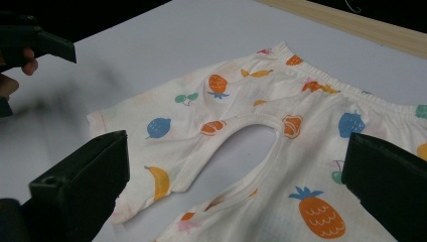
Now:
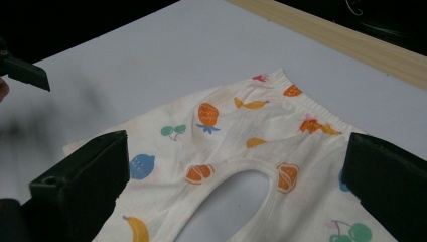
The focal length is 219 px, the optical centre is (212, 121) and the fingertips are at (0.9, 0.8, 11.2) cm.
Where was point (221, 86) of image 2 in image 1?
[228, 60]
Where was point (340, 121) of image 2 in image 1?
[339, 82]
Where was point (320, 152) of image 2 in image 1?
[321, 107]
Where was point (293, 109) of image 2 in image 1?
[295, 75]
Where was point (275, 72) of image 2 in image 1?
[278, 45]
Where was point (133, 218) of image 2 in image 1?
[154, 167]
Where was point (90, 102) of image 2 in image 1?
[107, 80]
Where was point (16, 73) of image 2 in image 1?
[48, 45]
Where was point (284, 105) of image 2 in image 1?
[287, 72]
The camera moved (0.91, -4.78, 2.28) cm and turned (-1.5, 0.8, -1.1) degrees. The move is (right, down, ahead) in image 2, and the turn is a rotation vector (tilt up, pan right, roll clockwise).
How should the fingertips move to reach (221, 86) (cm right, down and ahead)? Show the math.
Same point in image 1: (228, 60)
Lens distortion: small
With the camera's turn undone = (228, 60) rotated by (1.5, -0.8, 1.1) degrees = (226, 54)
Disparity in y = 54 - 86 = -32 px
Pixels from centre = 54 - 121 = -67 px
Depth = (focal length * move down - pixels from centre * move ahead) / disparity = (219 * (-4.78) - (-67) * 2.28) / (-32) = (-1046.82 - (-152.76)) / (-32) = -894.06 / (-32) = 27.9 cm
Right of the camera = (x - centre x) * depth / focal length = (221 - 212) * 27.9 / 219 = 1.1 cm
Down from the camera = (y - centre y) * depth / focal length = (86 - 121) * 27.9 / 219 = -4.5 cm
From the fingertips = (right, down, depth) - fingertips = (1.1, -4.5, 27.9) - (0.9, 0.8, 11.2) = (0.2, -5.3, 16.7) cm
Between the fingers? no
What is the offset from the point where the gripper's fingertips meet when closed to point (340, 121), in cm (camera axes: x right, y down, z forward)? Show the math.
Same point in image 1: (339, 82)
Lens distortion: small
With the camera's turn undone = (339, 82) rotated by (1.5, -0.8, 1.1) degrees = (336, 79)
Disparity in y = 79 - 121 = -42 px
Pixels from centre = 79 - 121 = -42 px
Depth = (focal length * move down - pixels from centre * move ahead) / disparity = (219 * (-4.78) - (-42) * 2.28) / (-42) = (-1046.82 - (-95.76)) / (-42) = -951.06 / (-42) = 22.6 cm
Right of the camera = (x - centre x) * depth / focal length = (340 - 212) * 22.6 / 219 = 13.2 cm
Down from the camera = (y - centre y) * depth / focal length = (121 - 121) * 22.6 / 219 = 0.0 cm
From the fingertips = (right, down, depth) - fingertips = (13.2, 0.0, 22.6) - (0.9, 0.8, 11.2) = (12.3, -0.8, 11.4) cm
Between the fingers? no
